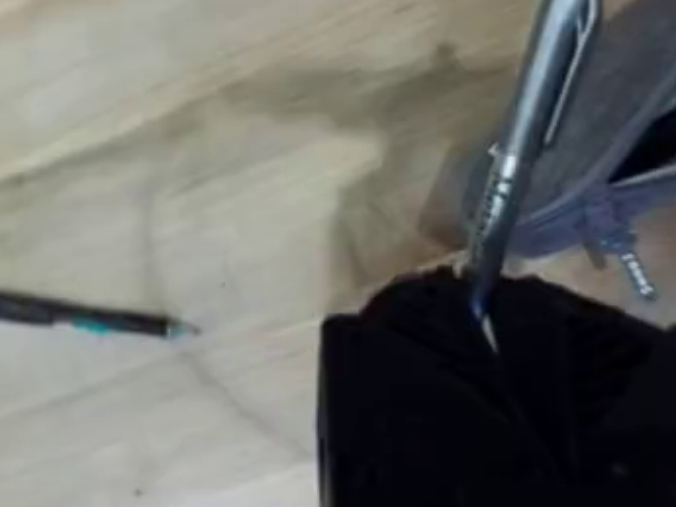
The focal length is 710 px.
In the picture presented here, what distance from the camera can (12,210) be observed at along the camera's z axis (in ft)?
1.427

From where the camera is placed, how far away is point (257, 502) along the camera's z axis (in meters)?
0.452

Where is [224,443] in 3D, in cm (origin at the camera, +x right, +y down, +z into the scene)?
(-7.1, 11.9, 44.9)

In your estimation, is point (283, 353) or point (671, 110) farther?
point (283, 353)

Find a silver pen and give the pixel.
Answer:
(528, 108)

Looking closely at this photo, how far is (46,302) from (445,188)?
10.09 inches

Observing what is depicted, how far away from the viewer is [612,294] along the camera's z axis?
1.419 ft

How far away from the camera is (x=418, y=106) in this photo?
0.423 m

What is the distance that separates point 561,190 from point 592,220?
22 millimetres

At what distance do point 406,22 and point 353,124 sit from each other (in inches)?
2.62

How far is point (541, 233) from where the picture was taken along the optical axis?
1.203 ft

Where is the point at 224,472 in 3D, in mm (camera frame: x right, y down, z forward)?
(-72, 138, 451)

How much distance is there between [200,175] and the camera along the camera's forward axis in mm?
430

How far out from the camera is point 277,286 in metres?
0.437

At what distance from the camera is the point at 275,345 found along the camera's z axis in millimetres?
441

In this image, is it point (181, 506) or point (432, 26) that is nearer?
point (432, 26)

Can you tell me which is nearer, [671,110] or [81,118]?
[671,110]

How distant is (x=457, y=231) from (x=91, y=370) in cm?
24.4
